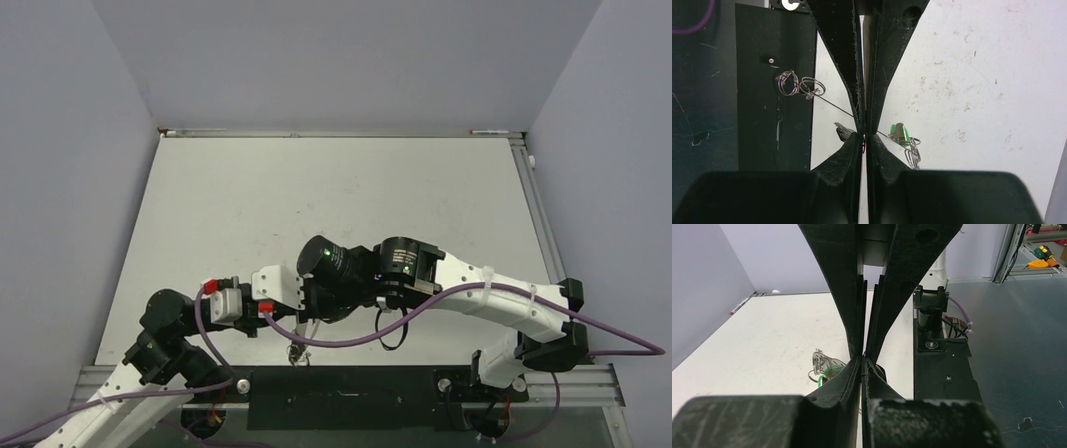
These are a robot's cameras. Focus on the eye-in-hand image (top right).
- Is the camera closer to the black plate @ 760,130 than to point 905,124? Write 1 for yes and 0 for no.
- 1
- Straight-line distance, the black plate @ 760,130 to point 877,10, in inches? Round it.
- Straight line: 15 in.
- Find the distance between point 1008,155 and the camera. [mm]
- That's 537 mm.
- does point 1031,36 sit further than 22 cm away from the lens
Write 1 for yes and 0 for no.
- 1
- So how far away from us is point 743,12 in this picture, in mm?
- Maybe 338 mm.
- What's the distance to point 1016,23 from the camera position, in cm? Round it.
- 46 cm or so.
